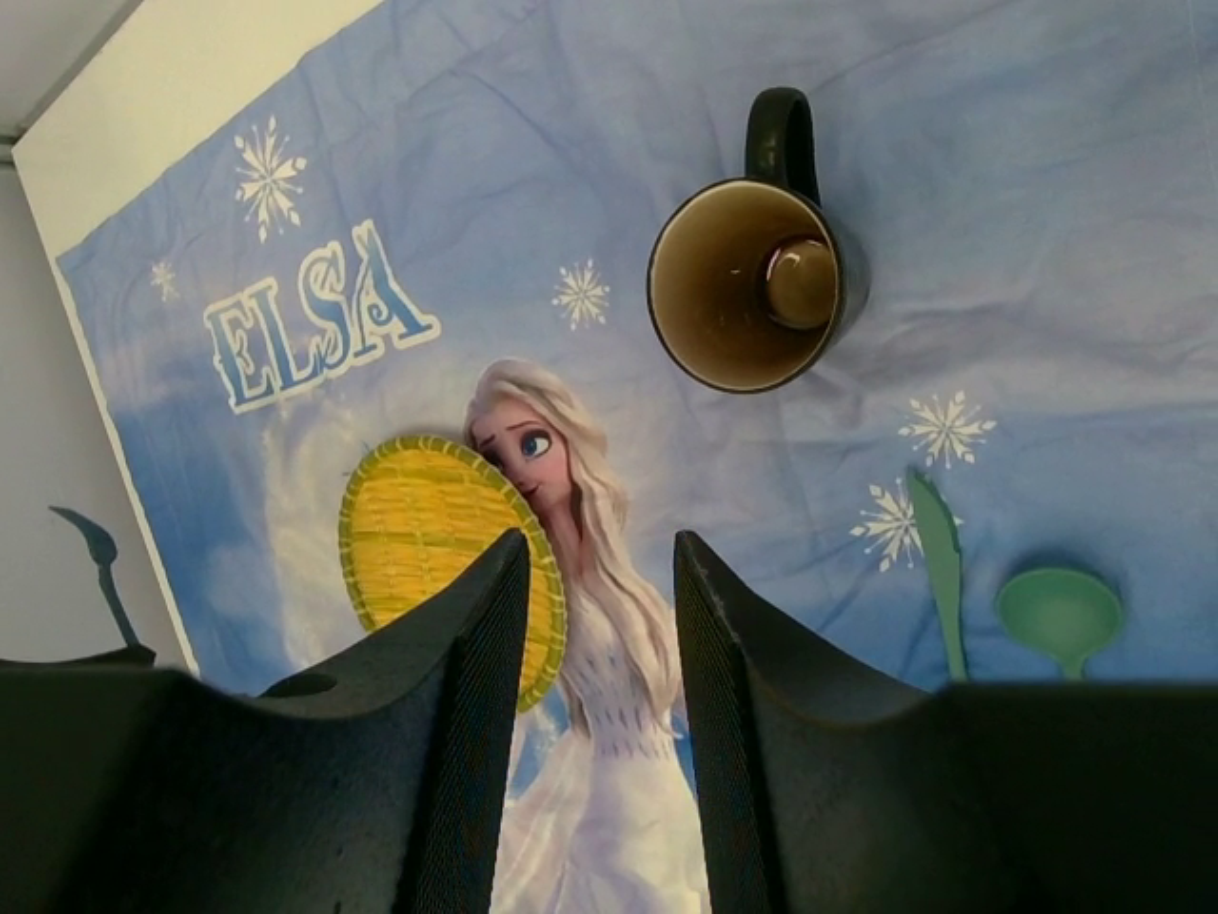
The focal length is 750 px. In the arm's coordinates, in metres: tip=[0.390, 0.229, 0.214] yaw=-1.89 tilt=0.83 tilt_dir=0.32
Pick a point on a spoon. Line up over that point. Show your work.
Spoon: pixel (1062, 614)
Where the gripper would land: (859, 410)
Offset right in the picture ≈ 0.082 m
Offset up in the picture ≈ -0.069 m
Picture right, in the arm's axes = (cos(yaw), sin(yaw)) = (cos(-1.89), sin(-1.89)) = (-0.314, -0.949)
Picture up, in the arm's axes = (-sin(yaw), cos(yaw)) = (0.949, -0.314)
Move = offset right × picture right + offset up × picture up = 0.082 × (-0.314, -0.949) + (-0.069) × (0.949, -0.314) = (-0.091, -0.056) m
New position = tip + move = (0.390, 0.229) + (-0.091, -0.056) = (0.299, 0.173) m
Distance to move = √((-0.091)² + (-0.056)²) = 0.107 m
Lined up already (within 0.02 m)? 0.107 ≥ 0.02, so no
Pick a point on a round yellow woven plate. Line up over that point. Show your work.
Round yellow woven plate: pixel (425, 503)
Where the gripper would land: (859, 410)
Offset right in the picture ≈ -0.248 m
Offset up in the picture ≈ -0.081 m
Picture right, in the arm's axes = (cos(yaw), sin(yaw)) = (cos(-1.89), sin(-1.89)) = (-0.314, -0.949)
Picture up, in the arm's axes = (-sin(yaw), cos(yaw)) = (0.949, -0.314)
Move = offset right × picture right + offset up × picture up = -0.248 × (-0.314, -0.949) + (-0.081) × (0.949, -0.314) = (0.001, 0.261) m
New position = tip + move = (0.390, 0.229) + (0.001, 0.261) = (0.391, 0.490) m
Distance to move = √(0.001² + 0.261²) = 0.261 m
Lined up already (within 0.02 m)? 0.261 ≥ 0.02, so no
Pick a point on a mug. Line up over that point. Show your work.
Mug: pixel (754, 280)
Where the gripper would land: (859, 410)
Offset right in the picture ≈ -0.045 m
Offset up in the picture ≈ 0.051 m
Picture right, in the arm's axes = (cos(yaw), sin(yaw)) = (cos(-1.89), sin(-1.89)) = (-0.314, -0.949)
Picture up, in the arm's axes = (-sin(yaw), cos(yaw)) = (0.949, -0.314)
Move = offset right × picture right + offset up × picture up = -0.045 × (-0.314, -0.949) + 0.051 × (0.949, -0.314) = (0.063, 0.027) m
New position = tip + move = (0.390, 0.229) + (0.063, 0.027) = (0.453, 0.256) m
Distance to move = √(0.063² + 0.027²) = 0.069 m
Lined up already (within 0.02 m)? 0.069 ≥ 0.02, so no
